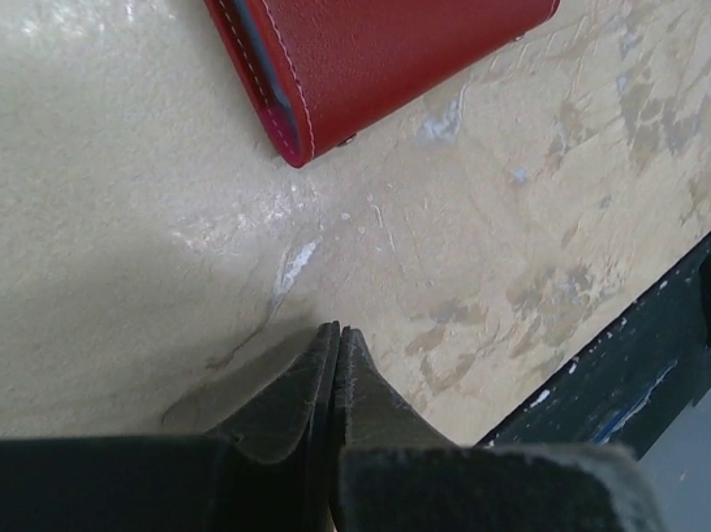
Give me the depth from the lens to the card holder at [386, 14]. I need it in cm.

11.9

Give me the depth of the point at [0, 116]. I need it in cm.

10.0

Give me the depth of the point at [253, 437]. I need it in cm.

7.3

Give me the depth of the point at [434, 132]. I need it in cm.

16.5

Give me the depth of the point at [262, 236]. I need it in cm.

14.0

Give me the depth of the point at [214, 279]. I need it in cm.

13.5

